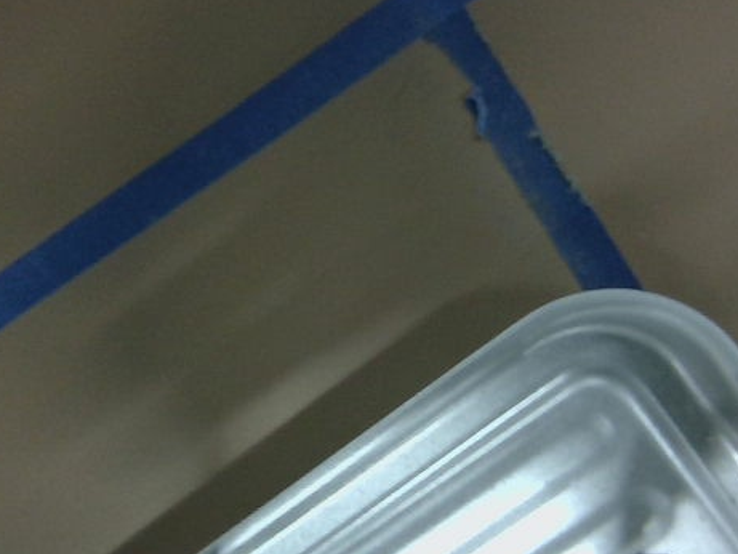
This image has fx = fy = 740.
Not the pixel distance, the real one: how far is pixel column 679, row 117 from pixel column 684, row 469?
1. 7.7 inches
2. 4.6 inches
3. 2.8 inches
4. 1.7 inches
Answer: 3.
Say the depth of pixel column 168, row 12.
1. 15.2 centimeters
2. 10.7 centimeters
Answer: 1.
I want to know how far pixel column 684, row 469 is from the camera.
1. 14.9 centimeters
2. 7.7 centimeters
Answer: 1.
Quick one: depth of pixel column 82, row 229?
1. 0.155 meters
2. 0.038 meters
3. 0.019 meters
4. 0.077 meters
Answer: 1.
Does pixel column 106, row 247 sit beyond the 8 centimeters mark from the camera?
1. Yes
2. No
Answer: 1.
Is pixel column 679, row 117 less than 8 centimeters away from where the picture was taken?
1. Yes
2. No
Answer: 2.
